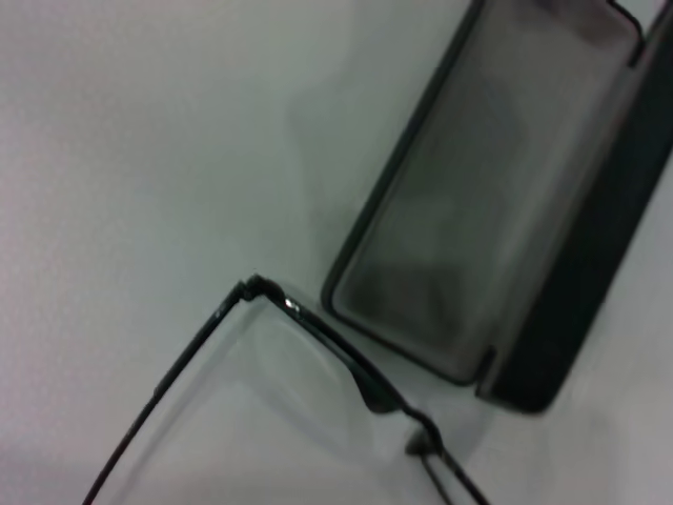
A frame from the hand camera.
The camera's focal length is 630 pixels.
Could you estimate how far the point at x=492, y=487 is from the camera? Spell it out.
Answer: Twenty-seven centimetres.
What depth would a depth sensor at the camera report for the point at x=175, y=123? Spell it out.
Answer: Twenty-three centimetres.
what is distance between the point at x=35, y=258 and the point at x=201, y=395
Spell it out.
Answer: Seven centimetres.
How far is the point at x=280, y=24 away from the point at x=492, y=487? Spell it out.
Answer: Twenty centimetres.
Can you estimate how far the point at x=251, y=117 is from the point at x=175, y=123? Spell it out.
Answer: Three centimetres.
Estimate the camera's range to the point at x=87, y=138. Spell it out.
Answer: Twenty-two centimetres.
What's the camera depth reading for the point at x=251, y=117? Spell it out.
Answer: Twenty-three centimetres.
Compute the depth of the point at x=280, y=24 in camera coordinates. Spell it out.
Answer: Twenty-three centimetres.
